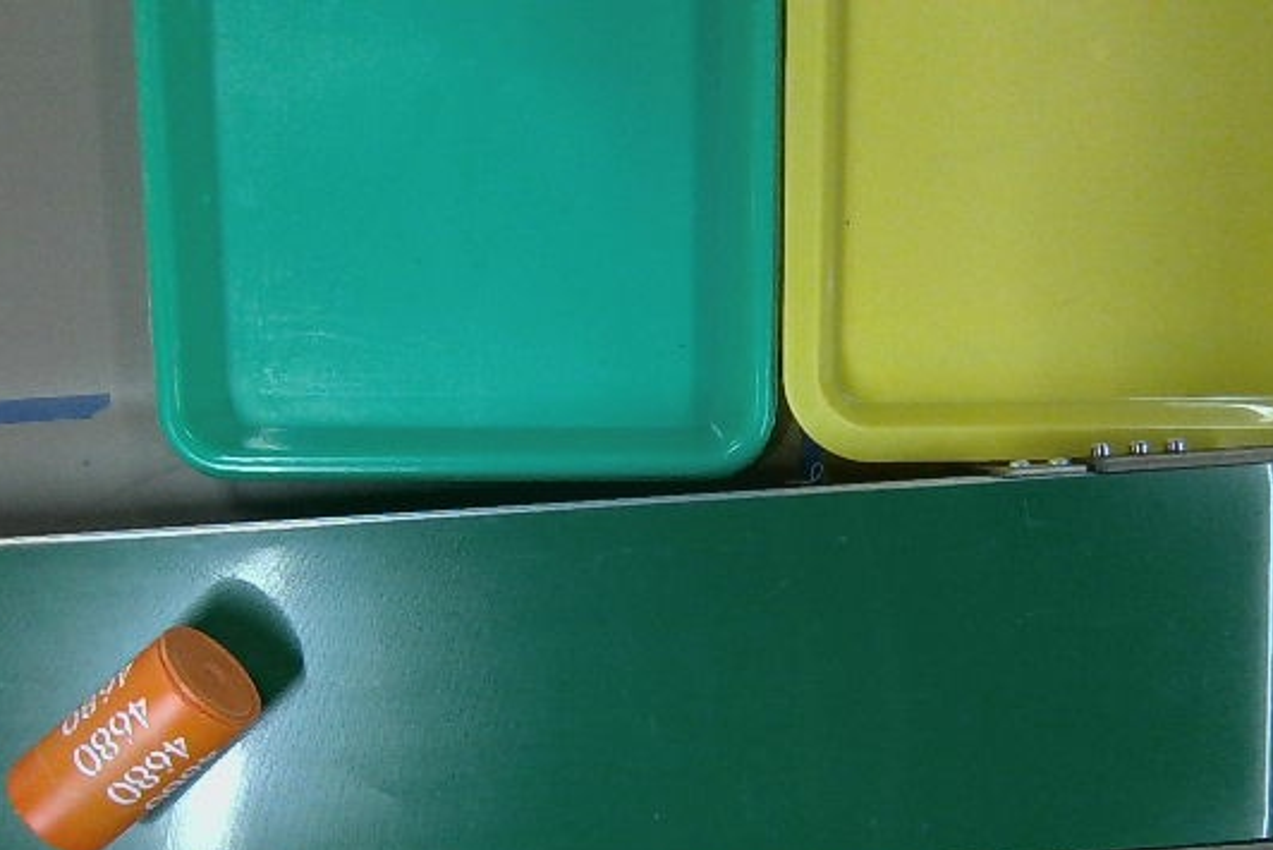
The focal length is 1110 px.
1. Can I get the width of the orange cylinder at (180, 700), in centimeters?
roughly 4.6 cm
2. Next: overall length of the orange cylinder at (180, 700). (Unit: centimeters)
It comes to about 9.7 cm.
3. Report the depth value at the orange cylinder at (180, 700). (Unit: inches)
15.8 in.
